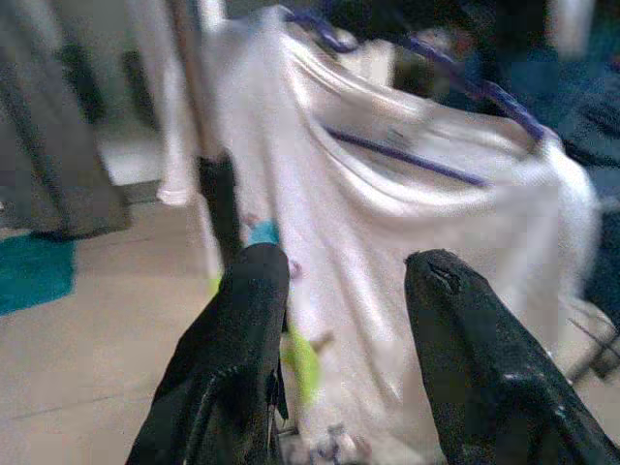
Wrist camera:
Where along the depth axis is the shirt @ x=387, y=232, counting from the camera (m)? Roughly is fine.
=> about 0.31 metres
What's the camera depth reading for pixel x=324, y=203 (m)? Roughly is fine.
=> about 0.33 metres
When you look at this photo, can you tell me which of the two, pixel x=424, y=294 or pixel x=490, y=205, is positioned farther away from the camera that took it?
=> pixel x=490, y=205
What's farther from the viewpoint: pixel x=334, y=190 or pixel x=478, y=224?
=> pixel x=334, y=190
